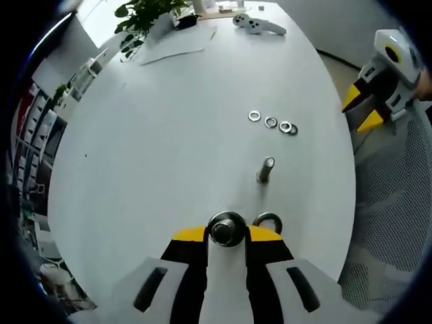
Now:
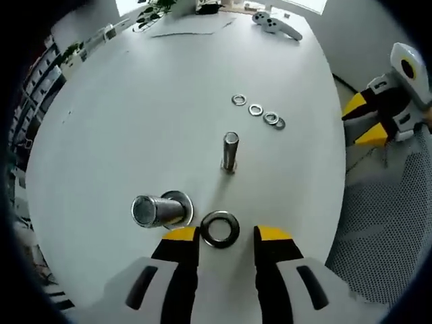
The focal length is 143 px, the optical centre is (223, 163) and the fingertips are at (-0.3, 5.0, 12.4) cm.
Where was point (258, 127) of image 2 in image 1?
[276, 138]
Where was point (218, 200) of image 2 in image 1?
[260, 206]
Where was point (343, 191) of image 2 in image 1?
[355, 177]
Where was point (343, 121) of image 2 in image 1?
[344, 113]
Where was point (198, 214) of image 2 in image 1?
[248, 220]
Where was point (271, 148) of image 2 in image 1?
[292, 154]
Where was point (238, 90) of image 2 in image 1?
[250, 106]
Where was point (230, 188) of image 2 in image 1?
[268, 195]
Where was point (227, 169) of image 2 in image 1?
[262, 180]
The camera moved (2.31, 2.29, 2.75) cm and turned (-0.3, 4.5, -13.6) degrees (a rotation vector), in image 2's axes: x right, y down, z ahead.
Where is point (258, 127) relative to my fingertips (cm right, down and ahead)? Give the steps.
Same point in image 1: (276, 138)
Lens distortion: small
With the camera's turn undone = (276, 138) rotated by (0.3, -4.5, 13.6) degrees = (268, 149)
Parallax in y = 149 - 127 = 22 px
Pixels from centre = 149 - 163 = -14 px
Depth = (focal length × move down - pixels from centre × move ahead) / parallax = (143 × 2.29 - (-14) × 2.75) / 22 = (327.47 - (-38.5)) / 22 = 365.97 / 22 = 16.6 cm
Right of the camera ≈ 4.3 cm
Down from the camera ≈ -4.4 cm
From the fingertips = (right, down, depth) - fingertips = (4.3, -4.4, 16.6) - (-0.3, 5.0, 12.4) = (4.6, -9.4, 4.2) cm
Would the fingertips close on that exact spot? no
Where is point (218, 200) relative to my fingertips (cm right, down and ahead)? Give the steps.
Same point in image 1: (260, 206)
Lens distortion: too large to triangulate
Depth by eye ≈ 13.5 cm
Right of the camera = (x - centre x) × depth / focal length = (218 - 223) × 13.5 / 143 = -0.5 cm
Down from the camera = (y - centre y) × depth / focal length = (200 - 163) × 13.5 / 143 = 3.5 cm
From the fingertips = (right, down, depth) - fingertips = (-0.5, 3.5, 13.5) - (-0.3, 5.0, 12.4) = (-0.2, -1.5, 1.1) cm
Would the fingertips close on that exact spot? maybe
